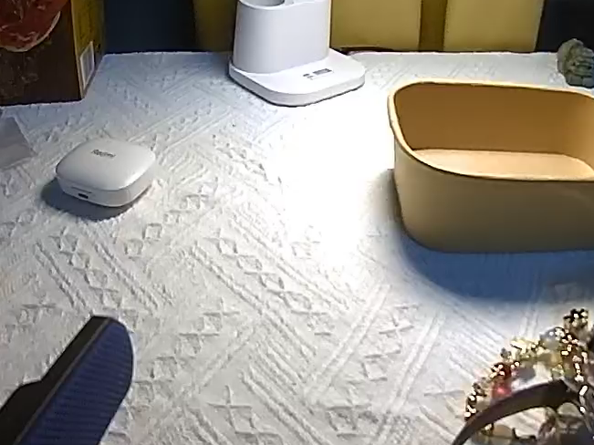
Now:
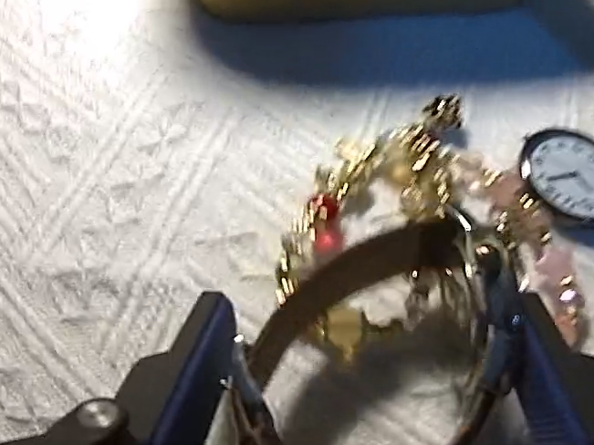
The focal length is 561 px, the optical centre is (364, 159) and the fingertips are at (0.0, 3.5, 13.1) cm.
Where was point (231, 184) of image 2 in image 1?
[444, 360]
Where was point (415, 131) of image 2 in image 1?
[562, 333]
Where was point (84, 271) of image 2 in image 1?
[353, 406]
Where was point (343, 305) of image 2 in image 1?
[501, 422]
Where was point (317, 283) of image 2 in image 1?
[492, 409]
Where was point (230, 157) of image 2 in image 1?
[442, 343]
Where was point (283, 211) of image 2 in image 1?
[478, 378]
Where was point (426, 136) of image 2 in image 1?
[569, 336]
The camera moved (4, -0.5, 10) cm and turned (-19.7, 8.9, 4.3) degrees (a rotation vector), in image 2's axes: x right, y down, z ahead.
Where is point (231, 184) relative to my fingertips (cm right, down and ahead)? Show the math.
In image 1: (444, 360)
Lens distortion: too large to triangulate
Depth by eye ≈ 16.3 cm
Right of the camera = (x - centre x) * depth / focal length = (231 - 364) * 16.3 / 561 = -3.9 cm
Down from the camera = (y - centre y) * depth / focal length = (184 - 159) * 16.3 / 561 = 0.7 cm
Offset = (right, down, depth) - fingertips = (-3.9, 0.7, 16.3) - (0.0, 3.5, 13.1) = (-3.9, -2.8, 3.2) cm
Would the fingertips close on that exact spot? no
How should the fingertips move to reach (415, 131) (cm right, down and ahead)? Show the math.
In image 1: (562, 333)
Lens distortion: too large to triangulate
Depth by eye ≈ 17.5 cm
Right of the camera = (x - centre x) * depth / focal length = (415 - 364) * 17.5 / 561 = 1.6 cm
Down from the camera = (y - centre y) * depth / focal length = (131 - 159) * 17.5 / 561 = -0.9 cm
Offset = (right, down, depth) - fingertips = (1.6, -0.9, 17.5) - (0.0, 3.5, 13.1) = (1.6, -4.4, 4.4) cm
Would the fingertips close on that exact spot? no
